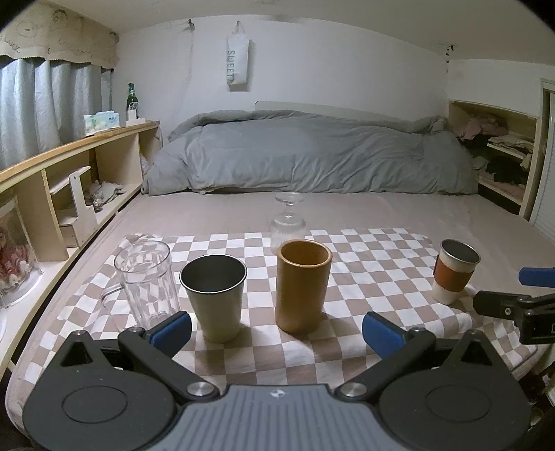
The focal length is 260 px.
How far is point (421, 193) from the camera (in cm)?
122.8
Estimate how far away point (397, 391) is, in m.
0.056
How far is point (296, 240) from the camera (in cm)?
35.0
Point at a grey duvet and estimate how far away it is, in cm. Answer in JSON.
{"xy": [312, 156], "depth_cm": 113.9}
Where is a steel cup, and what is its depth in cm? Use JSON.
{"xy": [214, 297], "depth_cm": 28.3}
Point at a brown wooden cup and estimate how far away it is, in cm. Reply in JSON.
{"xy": [302, 284], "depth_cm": 31.4}
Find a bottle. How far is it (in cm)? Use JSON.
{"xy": [132, 101], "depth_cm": 109.0}
